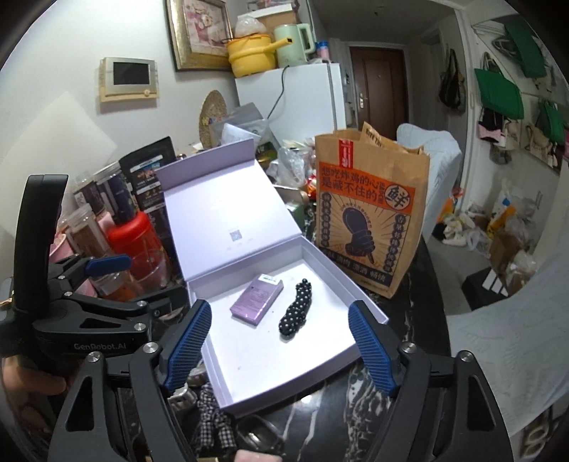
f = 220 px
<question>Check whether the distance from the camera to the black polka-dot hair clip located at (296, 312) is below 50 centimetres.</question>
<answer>Yes</answer>
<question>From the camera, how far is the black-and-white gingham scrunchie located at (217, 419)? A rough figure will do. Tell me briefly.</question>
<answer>About 19 centimetres from the camera.</answer>
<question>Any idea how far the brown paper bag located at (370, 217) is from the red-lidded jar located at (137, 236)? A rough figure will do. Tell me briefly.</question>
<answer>Roughly 40 centimetres in a straight line.</answer>
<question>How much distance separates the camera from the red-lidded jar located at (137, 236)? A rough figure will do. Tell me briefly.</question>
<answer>Close to 35 centimetres.</answer>
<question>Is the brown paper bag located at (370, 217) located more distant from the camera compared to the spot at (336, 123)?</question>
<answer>No</answer>
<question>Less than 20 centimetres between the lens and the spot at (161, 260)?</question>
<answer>No</answer>
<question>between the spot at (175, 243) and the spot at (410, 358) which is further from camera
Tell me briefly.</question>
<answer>Probably the spot at (175, 243).</answer>
